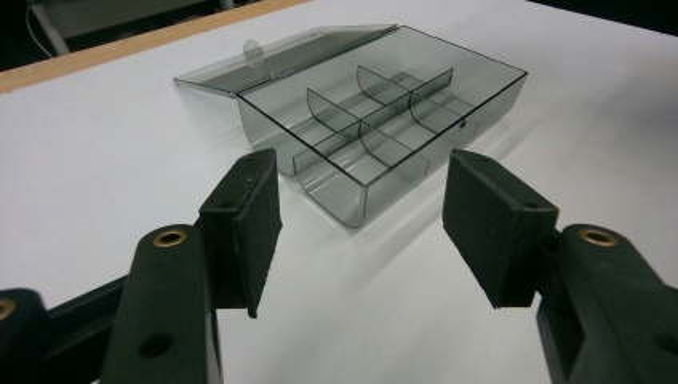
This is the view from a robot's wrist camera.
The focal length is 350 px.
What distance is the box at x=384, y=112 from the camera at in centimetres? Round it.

~27 cm.

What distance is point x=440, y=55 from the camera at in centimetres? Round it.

~31 cm.

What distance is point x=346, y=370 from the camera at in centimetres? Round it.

~16 cm.

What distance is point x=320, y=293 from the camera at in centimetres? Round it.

~18 cm.

